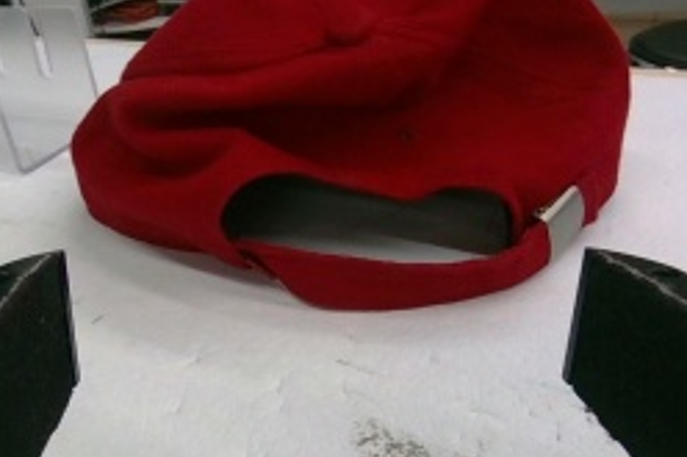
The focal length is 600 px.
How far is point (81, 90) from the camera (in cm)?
34.2
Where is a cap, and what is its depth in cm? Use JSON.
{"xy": [389, 81], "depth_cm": 19.6}
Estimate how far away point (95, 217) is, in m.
0.258
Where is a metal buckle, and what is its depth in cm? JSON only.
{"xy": [560, 220], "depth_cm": 19.4}
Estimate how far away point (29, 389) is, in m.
0.081
